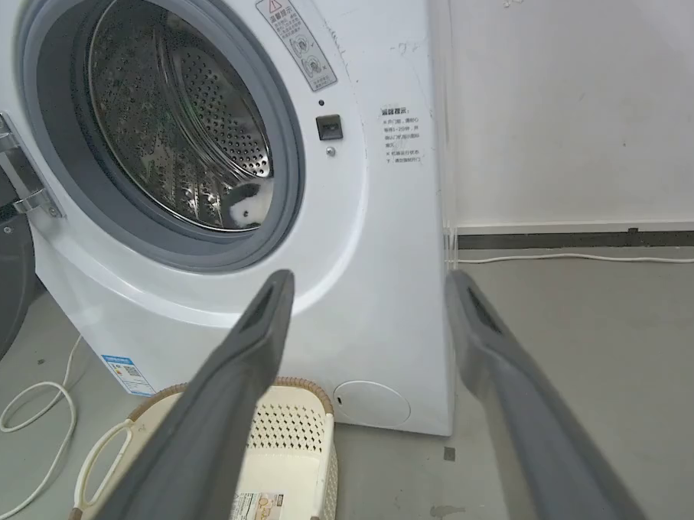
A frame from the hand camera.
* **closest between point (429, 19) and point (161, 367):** Point (429, 19)
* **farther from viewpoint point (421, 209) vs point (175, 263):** Point (175, 263)
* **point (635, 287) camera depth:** 737 millimetres
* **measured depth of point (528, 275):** 834 millimetres
